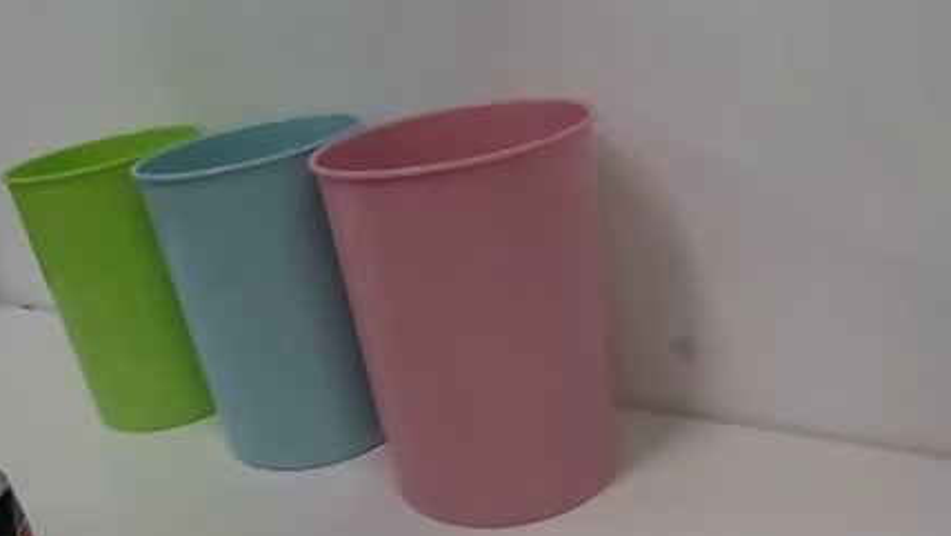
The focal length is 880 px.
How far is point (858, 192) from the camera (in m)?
0.475
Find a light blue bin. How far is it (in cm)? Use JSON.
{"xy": [247, 243], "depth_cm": 54.8}
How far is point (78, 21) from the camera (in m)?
0.795
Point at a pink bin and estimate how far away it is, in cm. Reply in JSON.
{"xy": [476, 292], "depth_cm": 45.5}
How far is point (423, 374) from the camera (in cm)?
48.8
